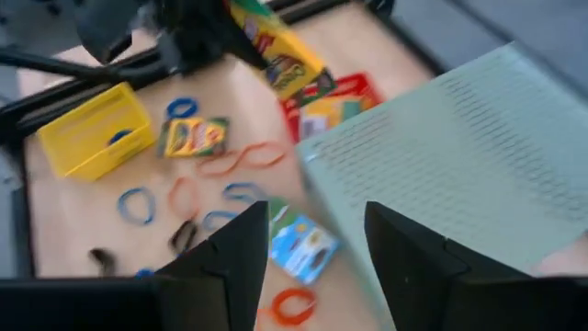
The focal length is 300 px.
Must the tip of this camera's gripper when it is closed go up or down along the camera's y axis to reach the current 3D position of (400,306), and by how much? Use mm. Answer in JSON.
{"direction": "down", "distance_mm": 21}

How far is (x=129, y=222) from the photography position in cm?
45.5

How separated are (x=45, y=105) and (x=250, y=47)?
539 millimetres

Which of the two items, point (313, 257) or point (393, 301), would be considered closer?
point (393, 301)

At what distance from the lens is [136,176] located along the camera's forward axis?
0.490m

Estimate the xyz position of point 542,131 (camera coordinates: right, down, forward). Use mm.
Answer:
(275, -36, 326)

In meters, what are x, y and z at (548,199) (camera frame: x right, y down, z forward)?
(0.252, 0.036, 0.292)

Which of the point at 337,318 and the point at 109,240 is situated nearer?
the point at 337,318

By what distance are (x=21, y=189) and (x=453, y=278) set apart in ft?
2.123

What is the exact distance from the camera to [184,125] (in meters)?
0.520

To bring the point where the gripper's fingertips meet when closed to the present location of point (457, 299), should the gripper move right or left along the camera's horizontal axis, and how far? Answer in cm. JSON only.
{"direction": "right", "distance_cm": 2.2}

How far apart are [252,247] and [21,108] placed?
0.685m

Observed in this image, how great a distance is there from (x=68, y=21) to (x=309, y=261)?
89.14 inches

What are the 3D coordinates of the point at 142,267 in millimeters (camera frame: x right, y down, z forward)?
(-214, 148, 423)

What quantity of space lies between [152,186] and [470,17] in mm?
2052

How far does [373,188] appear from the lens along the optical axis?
1.018 ft

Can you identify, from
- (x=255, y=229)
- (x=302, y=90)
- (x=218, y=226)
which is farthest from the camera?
(x=218, y=226)

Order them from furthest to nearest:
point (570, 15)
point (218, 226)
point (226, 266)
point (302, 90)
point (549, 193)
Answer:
1. point (570, 15)
2. point (218, 226)
3. point (549, 193)
4. point (302, 90)
5. point (226, 266)

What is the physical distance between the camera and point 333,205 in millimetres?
306

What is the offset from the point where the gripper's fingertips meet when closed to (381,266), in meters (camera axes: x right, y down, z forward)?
(0.017, 0.013, -0.018)

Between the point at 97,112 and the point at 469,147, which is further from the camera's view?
the point at 97,112

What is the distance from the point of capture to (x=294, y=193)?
45.9 cm

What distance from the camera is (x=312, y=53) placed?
22.3 cm

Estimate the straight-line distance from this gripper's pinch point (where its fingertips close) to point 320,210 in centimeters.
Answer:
34.0

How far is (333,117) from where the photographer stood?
0.474m

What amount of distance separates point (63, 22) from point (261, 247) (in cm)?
242.2

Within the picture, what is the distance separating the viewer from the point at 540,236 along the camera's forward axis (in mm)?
276
